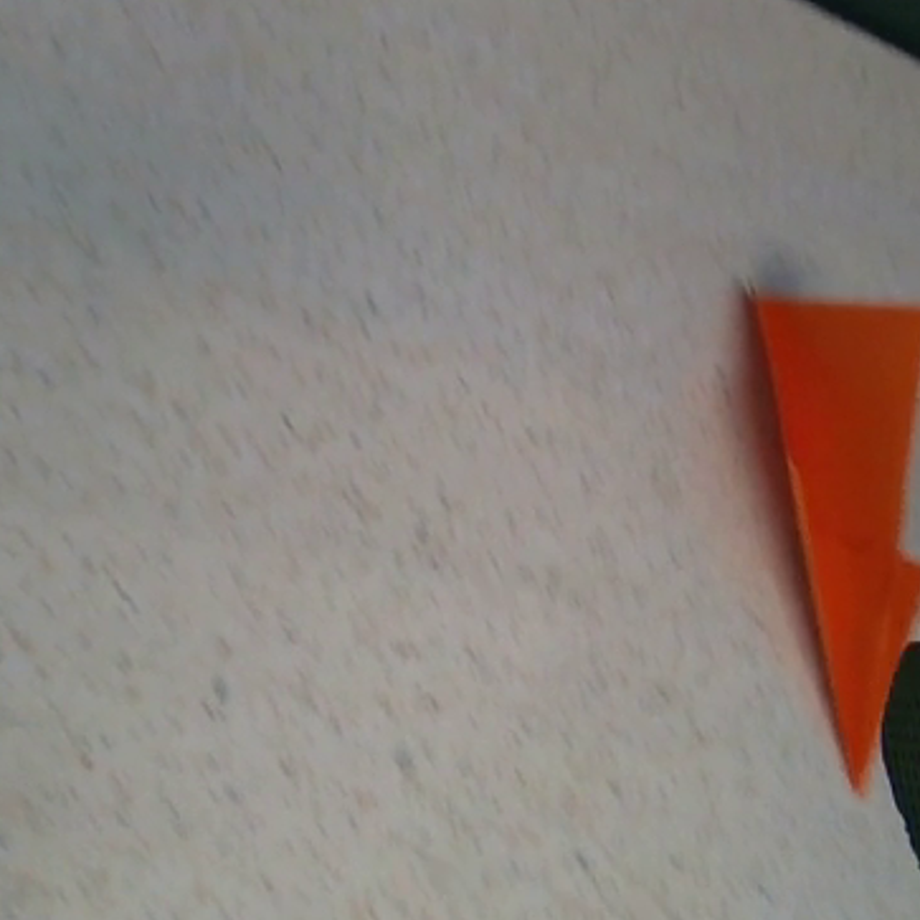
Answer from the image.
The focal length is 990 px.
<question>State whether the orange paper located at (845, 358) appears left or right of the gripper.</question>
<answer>Right!</answer>
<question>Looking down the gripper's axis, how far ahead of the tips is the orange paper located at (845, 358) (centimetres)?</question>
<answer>Roughly 29.4 cm.</answer>
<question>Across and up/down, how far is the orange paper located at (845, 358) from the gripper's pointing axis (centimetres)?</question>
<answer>Right: 18.2 cm and down: 12.5 cm.</answer>
